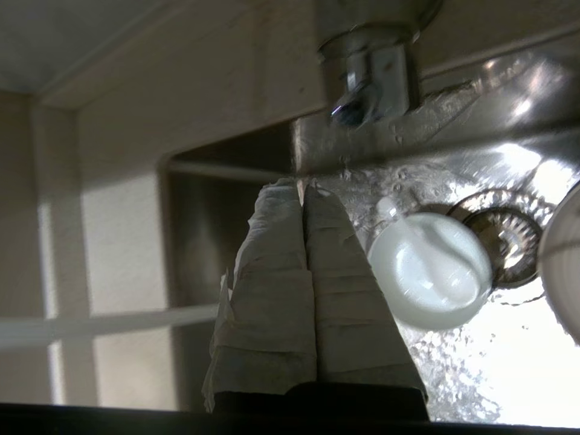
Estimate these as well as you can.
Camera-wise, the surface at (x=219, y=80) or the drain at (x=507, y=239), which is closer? surface at (x=219, y=80)
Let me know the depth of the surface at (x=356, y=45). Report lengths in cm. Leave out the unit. 17.9
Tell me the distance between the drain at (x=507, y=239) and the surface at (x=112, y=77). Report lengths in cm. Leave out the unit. 41.1
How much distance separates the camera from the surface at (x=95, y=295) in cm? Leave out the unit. 43.4
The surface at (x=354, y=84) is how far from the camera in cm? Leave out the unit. 18.6
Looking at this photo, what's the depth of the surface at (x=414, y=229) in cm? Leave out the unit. 40.3
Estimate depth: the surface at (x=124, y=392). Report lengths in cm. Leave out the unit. 40.7
